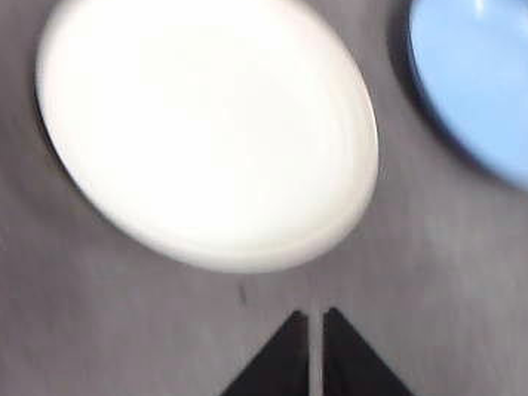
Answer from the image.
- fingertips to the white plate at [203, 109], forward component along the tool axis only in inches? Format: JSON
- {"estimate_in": 11.3}
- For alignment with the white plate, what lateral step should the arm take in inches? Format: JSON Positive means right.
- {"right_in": -2.7}
